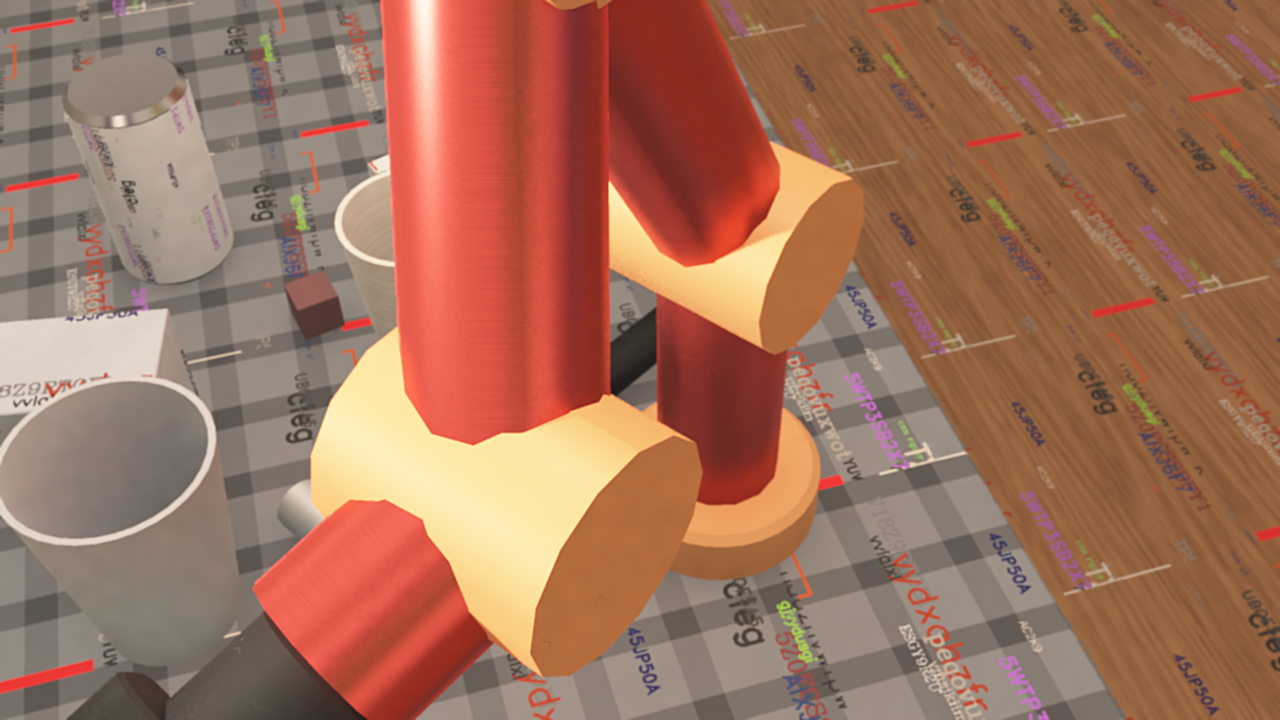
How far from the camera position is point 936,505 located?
2.309 ft

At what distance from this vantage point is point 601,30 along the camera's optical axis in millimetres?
359

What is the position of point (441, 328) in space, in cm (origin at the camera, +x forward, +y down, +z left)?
(36.3, -0.8, 5.2)

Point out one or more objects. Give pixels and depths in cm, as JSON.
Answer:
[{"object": "cube", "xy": [314, 305], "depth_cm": 77.6}, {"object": "can", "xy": [149, 167], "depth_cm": 75.6}]

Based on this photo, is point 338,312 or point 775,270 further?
point 338,312

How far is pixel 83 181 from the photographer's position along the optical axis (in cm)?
88.9

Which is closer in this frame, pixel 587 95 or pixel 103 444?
pixel 587 95

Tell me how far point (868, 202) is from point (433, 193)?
5.055 feet

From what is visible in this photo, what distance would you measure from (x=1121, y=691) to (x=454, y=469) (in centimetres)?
113.9

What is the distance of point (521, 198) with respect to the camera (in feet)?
1.150

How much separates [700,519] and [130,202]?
368 mm

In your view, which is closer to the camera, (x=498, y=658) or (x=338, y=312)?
(x=498, y=658)

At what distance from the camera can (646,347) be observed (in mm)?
751

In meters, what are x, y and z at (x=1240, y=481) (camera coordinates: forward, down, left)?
(1.516, 0.132, -0.653)

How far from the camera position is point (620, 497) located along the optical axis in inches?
14.45

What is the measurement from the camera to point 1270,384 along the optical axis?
161.3cm

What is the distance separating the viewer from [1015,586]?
0.670 metres

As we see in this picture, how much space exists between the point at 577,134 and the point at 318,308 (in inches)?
17.91
